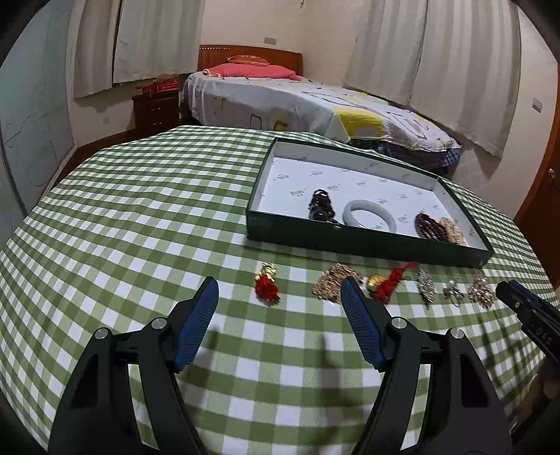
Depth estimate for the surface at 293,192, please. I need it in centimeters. 27.9 centimeters
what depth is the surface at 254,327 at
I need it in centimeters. 14.2 centimeters
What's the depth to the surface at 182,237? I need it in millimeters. 199 millimeters
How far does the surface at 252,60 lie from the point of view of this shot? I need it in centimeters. 172.6 centimeters
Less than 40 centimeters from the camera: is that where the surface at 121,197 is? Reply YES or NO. YES
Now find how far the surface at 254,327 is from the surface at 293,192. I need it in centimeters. 18.3 centimeters
